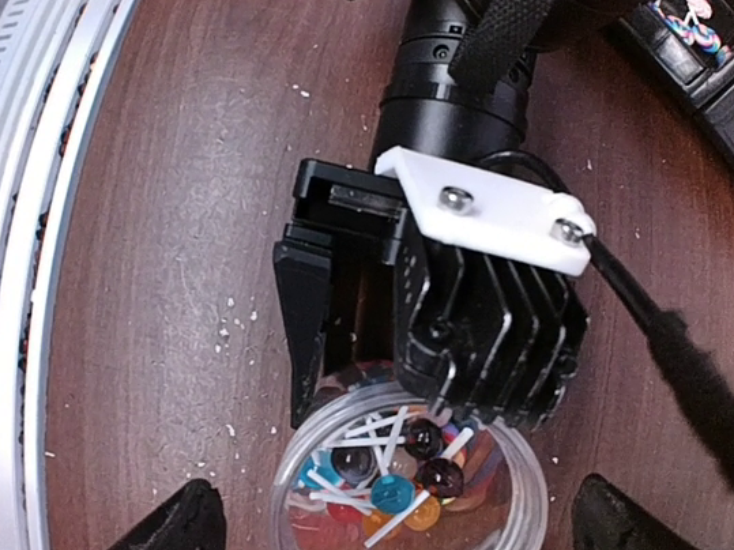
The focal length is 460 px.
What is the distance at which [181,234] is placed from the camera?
8.72 inches

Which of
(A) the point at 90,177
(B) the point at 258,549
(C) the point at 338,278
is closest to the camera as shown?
(C) the point at 338,278

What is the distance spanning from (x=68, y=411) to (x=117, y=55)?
21.1 centimetres

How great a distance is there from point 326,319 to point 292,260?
0.077 feet

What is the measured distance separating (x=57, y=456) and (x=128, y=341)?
84 mm

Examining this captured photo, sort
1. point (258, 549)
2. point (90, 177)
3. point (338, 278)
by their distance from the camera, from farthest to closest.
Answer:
point (90, 177) → point (258, 549) → point (338, 278)

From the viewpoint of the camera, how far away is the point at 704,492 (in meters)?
0.21

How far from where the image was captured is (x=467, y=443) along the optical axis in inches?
5.73

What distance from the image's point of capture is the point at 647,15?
8.00 inches

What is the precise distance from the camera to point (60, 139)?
0.23m

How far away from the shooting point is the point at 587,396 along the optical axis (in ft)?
0.70

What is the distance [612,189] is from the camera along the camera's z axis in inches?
9.04

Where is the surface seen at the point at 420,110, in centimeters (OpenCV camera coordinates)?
(1.8, -5.7, 15.3)

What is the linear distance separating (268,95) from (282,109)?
1.2 cm

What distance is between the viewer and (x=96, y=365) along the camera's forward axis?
0.21 metres

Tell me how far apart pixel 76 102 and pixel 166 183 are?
3.68 inches

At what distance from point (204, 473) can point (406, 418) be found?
122 millimetres

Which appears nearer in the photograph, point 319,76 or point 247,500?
point 247,500

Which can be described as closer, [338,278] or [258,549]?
[338,278]

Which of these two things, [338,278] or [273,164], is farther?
[273,164]

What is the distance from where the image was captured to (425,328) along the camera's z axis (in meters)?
0.08

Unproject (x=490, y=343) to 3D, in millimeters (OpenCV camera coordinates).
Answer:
(20, 11, 73)

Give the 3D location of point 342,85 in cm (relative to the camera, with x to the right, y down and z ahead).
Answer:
(-1.4, -10.2, 23.4)
